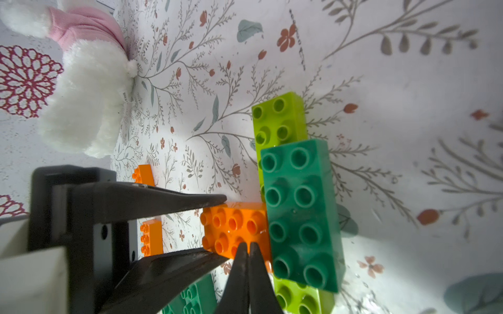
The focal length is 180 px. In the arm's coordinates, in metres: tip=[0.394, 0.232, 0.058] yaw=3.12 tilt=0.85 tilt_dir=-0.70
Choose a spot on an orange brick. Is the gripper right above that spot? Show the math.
Orange brick: pixel (234, 225)
Spot straight below the gripper: (293, 228)
Error right in the image ≈ -0.014 m
Error up in the image ≈ 0.011 m
Image right, in the arm's axes = (cos(yaw), sin(yaw)) = (cos(3.12), sin(3.12)) = (-1.000, 0.022)
Image up, in the arm's axes = (-sin(yaw), cos(yaw)) = (-0.022, -1.000)
Move = error right * image right + error up * image up = -0.014 * (-1.000, 0.022) + 0.011 * (-0.022, -1.000) = (0.014, -0.011) m
Goal = tip + move = (0.394, 0.232) + (0.014, -0.011) = (0.408, 0.221) m
Length of the move = sqrt(0.014^2 + (-0.011)^2) = 0.018 m
Lined up (within 0.02 m)? 0.018 < 0.02, so yes
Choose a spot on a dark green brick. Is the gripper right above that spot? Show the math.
Dark green brick: pixel (299, 212)
Spot straight below the gripper: (293, 228)
Error right in the image ≈ 0.026 m
Error up in the image ≈ 0.026 m
Image right, in the arm's axes = (cos(yaw), sin(yaw)) = (cos(3.12), sin(3.12)) = (-1.000, 0.022)
Image up, in the arm's axes = (-sin(yaw), cos(yaw)) = (-0.022, -1.000)
Move = error right * image right + error up * image up = 0.026 * (-1.000, 0.022) + 0.026 * (-0.022, -1.000) = (-0.027, -0.025) m
Goal = tip + move = (0.394, 0.232) + (-0.027, -0.025) = (0.367, 0.207) m
Length of the move = sqrt((-0.027)^2 + (-0.025)^2) = 0.037 m
Lined up (within 0.02 m)? 0.037 >= 0.02, so no
